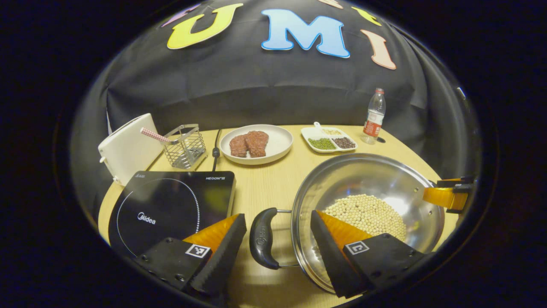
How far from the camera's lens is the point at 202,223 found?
0.457 ft

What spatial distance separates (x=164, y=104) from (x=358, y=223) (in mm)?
749

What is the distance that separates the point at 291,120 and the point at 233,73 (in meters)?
0.312

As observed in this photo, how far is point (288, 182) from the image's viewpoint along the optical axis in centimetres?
27.7

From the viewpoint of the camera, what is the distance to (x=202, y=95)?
16.63 inches

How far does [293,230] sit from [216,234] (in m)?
0.075

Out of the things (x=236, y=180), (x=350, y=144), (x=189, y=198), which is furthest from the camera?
(x=350, y=144)

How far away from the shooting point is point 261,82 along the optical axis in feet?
1.398

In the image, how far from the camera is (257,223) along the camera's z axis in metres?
0.126

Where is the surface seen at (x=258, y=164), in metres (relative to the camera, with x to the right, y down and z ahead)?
(-0.035, 0.024, 0.332)

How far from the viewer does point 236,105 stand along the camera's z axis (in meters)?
0.469

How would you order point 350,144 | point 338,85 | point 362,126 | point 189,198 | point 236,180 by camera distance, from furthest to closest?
1. point 362,126
2. point 338,85
3. point 350,144
4. point 236,180
5. point 189,198

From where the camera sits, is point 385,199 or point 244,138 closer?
point 385,199

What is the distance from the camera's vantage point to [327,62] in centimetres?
38.0

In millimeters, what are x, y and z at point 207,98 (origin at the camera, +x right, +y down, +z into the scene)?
(-251, -249, 434)

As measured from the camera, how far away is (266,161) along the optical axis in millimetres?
316

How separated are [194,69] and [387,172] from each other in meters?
0.675

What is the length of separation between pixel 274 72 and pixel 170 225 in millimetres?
550

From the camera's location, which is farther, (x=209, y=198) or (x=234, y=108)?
(x=234, y=108)

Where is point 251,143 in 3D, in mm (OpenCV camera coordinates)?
(-60, -40, 375)

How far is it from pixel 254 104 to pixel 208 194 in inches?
16.13

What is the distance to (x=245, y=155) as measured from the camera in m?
0.354

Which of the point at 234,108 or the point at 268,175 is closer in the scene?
the point at 268,175
